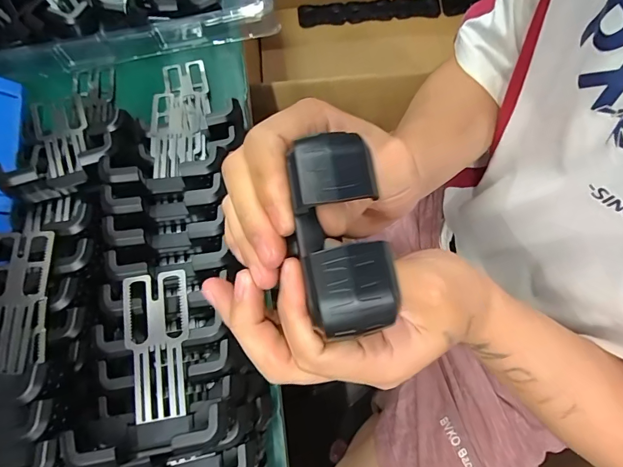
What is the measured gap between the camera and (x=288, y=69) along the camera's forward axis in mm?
958

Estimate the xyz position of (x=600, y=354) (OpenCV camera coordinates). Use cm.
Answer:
(18.9, 7.9, 25.0)

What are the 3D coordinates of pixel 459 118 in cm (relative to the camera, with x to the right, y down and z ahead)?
(11.4, -8.8, 30.0)

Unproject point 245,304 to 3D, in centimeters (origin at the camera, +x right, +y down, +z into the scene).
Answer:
(-2.9, 3.1, 17.9)

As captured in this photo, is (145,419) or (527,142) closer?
(145,419)

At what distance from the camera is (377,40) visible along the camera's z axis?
950 mm

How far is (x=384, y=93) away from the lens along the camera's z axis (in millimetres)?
623

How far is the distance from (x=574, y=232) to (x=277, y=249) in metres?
0.21

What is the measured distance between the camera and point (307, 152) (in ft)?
0.53

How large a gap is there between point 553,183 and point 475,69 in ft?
0.43

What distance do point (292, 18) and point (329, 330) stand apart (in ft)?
3.18

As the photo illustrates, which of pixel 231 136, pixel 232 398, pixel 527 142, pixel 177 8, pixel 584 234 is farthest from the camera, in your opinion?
pixel 177 8

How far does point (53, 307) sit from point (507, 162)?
1.223 ft

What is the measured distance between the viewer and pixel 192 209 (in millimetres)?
317

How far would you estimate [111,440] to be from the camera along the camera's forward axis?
0.863 ft

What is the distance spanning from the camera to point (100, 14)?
43.4cm

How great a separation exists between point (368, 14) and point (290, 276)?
0.96m

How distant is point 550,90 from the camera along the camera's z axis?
0.893 feet

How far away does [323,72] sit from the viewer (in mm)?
966

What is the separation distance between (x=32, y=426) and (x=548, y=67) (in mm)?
400

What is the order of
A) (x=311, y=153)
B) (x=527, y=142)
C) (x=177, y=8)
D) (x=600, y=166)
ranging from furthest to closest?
(x=177, y=8) → (x=527, y=142) → (x=600, y=166) → (x=311, y=153)

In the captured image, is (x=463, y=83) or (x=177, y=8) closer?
(x=463, y=83)
